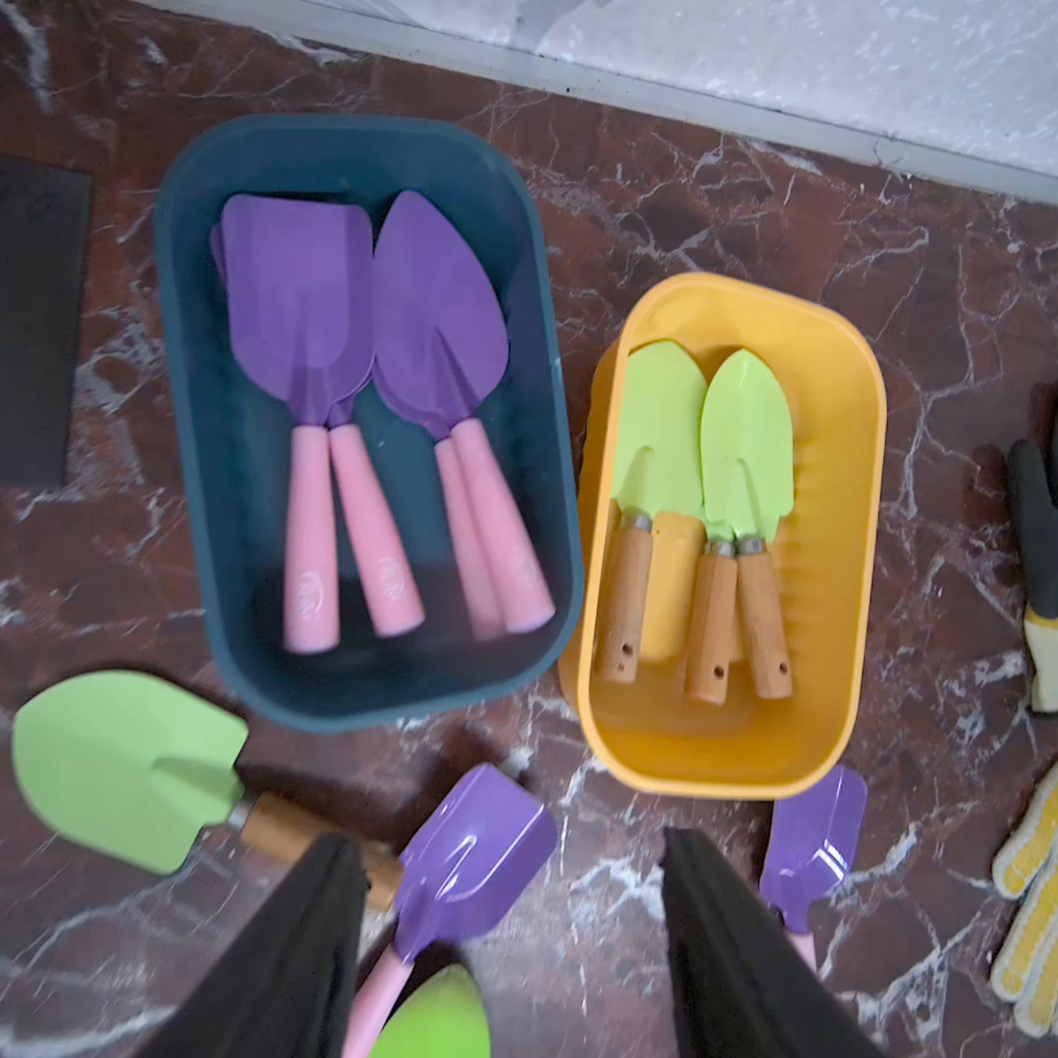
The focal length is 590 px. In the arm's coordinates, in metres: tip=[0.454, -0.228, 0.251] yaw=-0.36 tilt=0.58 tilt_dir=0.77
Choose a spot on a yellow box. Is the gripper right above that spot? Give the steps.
Yellow box: pixel (756, 751)
Spot straight below the gripper: (393, 652)
Error right in the picture ≈ 0.203 m
Error up in the picture ≈ -0.056 m
Picture right, in the arm's axes = (cos(yaw), sin(yaw)) = (cos(-0.36), sin(-0.36)) = (0.936, -0.352)
Picture up, in the arm's axes = (-sin(yaw), cos(yaw)) = (0.352, 0.936)
Move = error right × picture right + error up × picture up = 0.203 × (0.936, -0.352) + (-0.056) × (0.352, 0.936) = (0.170, -0.124) m
Target = tip + move = (0.454, -0.228) + (0.170, -0.124) = (0.624, -0.352) m
Distance to move = √(0.170² + (-0.124)²) = 0.210 m
Lined up (within 0.02 m)? 0.210 ≥ 0.02, so no
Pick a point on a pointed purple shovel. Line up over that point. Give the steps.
Pointed purple shovel: pixel (439, 328)
Spot straight below the gripper: (393, 652)
Error right in the picture ≈ 0.021 m
Error up in the picture ≈ 0.158 m
Picture right, in the arm's axes = (cos(yaw), sin(yaw)) = (cos(-0.36), sin(-0.36)) = (0.936, -0.352)
Picture up, in the arm's axes = (-sin(yaw), cos(yaw)) = (0.352, 0.936)
Move = error right × picture right + error up × picture up = 0.021 × (0.936, -0.352) + 0.158 × (0.352, 0.936) = (0.075, 0.140) m
Target = tip + move = (0.454, -0.228) + (0.075, 0.140) = (0.529, -0.088) m
Distance to move = √(0.075² + 0.140²) = 0.159 m
Lined up to begin with (within 0.02 m)? 0.159 ≥ 0.02, so no
